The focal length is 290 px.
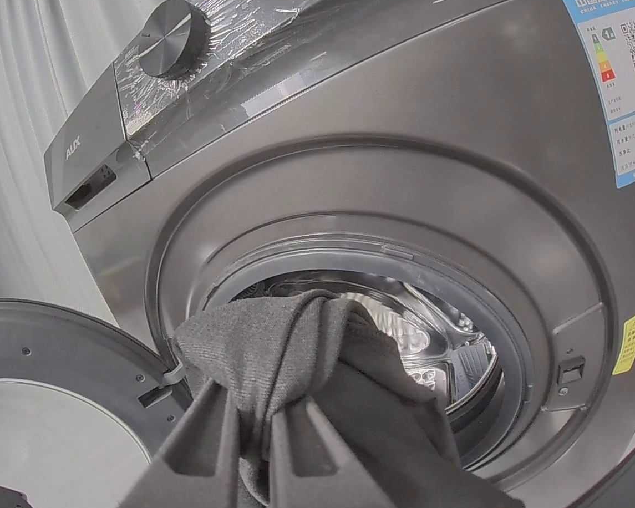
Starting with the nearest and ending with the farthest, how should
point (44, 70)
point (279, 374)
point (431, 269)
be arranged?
point (279, 374) < point (431, 269) < point (44, 70)

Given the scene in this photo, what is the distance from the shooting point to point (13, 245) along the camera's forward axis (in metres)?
1.456

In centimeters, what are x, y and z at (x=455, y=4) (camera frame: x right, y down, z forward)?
(8.1, -12.5, 11.5)

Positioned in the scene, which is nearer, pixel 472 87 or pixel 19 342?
pixel 472 87

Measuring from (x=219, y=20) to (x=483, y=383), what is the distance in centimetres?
42.6

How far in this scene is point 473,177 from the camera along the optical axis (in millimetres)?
161

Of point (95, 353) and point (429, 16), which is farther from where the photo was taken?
point (95, 353)

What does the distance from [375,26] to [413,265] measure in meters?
0.146

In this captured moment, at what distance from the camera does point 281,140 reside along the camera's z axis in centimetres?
17.5

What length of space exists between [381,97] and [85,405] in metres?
0.406

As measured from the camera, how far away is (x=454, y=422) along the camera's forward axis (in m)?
0.328

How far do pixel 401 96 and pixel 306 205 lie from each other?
0.310 ft

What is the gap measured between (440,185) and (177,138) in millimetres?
188

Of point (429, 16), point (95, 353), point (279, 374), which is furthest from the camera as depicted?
point (95, 353)

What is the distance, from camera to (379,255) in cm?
19.6

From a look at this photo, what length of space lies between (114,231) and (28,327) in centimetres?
14.5

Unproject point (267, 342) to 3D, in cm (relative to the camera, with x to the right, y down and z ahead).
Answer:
(-1.2, 2.2, 7.0)

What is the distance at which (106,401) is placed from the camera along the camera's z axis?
0.256 m

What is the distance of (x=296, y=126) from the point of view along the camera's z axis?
168 mm

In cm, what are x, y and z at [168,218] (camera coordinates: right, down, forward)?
(-13.2, -3.0, 23.3)

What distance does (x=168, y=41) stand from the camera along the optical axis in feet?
0.474

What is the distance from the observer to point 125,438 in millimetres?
269

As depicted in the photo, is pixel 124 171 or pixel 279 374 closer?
pixel 279 374
